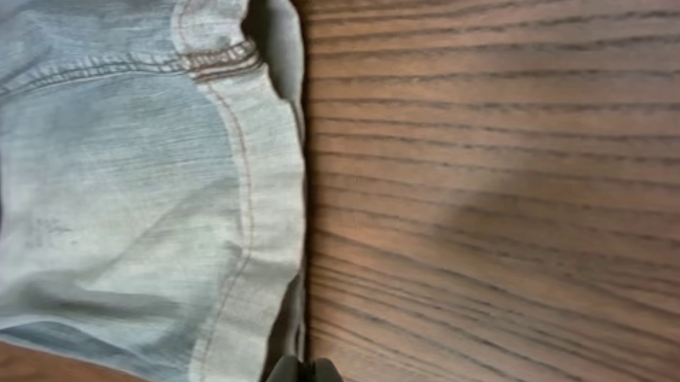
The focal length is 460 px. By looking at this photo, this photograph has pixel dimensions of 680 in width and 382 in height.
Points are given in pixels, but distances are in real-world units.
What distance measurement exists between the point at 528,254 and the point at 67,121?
0.225 meters

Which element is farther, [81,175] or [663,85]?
[81,175]

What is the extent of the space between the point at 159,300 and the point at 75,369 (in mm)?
121

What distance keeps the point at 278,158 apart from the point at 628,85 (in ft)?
0.400

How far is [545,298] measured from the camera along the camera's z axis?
0.170 metres

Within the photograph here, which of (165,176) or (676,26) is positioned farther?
(165,176)

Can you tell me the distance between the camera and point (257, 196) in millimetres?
194

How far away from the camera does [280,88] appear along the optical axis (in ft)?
0.612

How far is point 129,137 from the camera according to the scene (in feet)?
0.702

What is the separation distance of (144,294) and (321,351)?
0.315ft

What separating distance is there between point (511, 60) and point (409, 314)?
103mm

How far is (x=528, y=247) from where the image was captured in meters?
0.170

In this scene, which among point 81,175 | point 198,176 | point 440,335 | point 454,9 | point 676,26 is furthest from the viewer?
point 81,175

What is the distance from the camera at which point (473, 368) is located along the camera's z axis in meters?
0.184

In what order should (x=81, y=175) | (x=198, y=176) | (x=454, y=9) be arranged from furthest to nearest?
(x=81, y=175), (x=198, y=176), (x=454, y=9)

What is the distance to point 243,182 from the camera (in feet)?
0.642

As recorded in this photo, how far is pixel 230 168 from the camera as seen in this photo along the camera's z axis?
0.200 m

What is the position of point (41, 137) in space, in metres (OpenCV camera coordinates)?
(-0.162, -0.029, 0.238)

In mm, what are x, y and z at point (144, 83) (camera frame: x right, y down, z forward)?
(-89, -49, 205)

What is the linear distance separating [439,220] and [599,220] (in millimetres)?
53

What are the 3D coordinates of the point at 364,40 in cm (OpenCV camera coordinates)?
(0.9, -5.7, 18.0)

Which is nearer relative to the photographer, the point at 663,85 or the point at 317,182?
the point at 663,85

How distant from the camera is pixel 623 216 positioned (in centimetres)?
15.8
